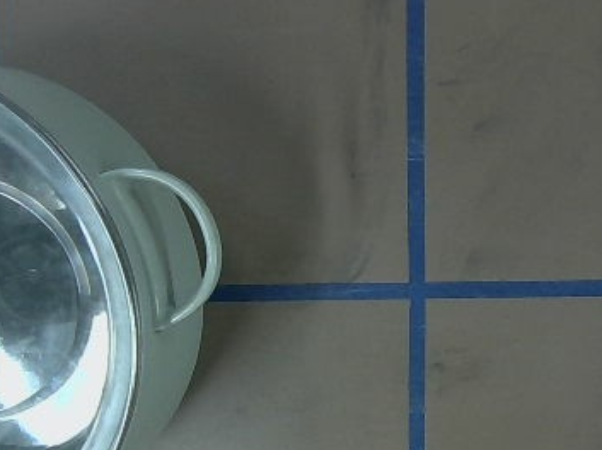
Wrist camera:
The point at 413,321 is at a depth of 0.46 m.
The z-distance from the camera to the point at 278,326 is 0.47 m.
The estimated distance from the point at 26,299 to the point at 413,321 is 0.22 m.
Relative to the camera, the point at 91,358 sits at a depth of 0.43 m.
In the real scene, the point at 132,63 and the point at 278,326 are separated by 0.17 m, point to point.
